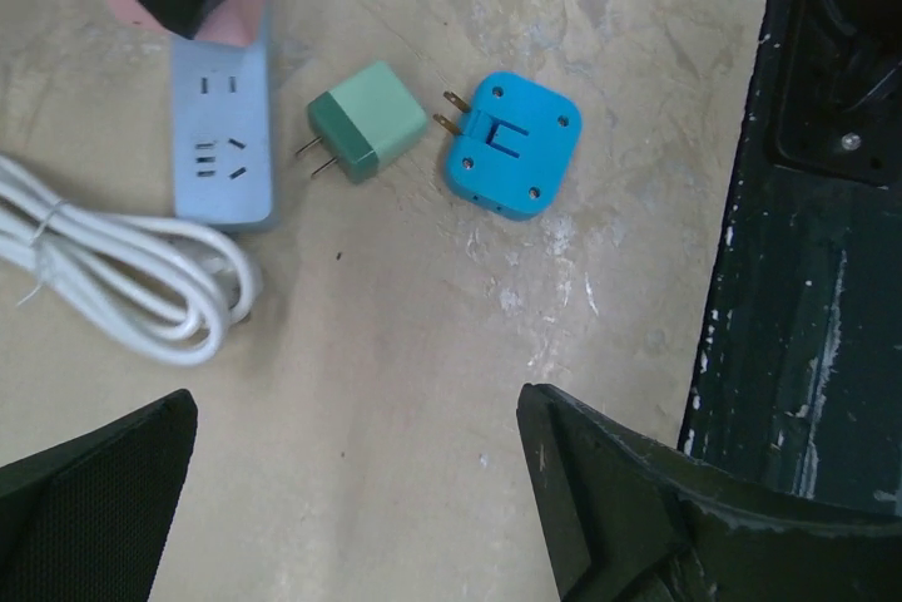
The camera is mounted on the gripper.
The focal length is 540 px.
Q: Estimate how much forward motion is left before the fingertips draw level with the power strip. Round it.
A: 16 cm
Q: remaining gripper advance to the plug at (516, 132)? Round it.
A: 16 cm
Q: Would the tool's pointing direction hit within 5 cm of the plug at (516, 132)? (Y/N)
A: N
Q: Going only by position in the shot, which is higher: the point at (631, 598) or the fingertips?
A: the fingertips
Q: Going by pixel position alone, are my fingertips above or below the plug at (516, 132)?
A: below
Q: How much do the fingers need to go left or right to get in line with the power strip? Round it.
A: 7 cm to the left
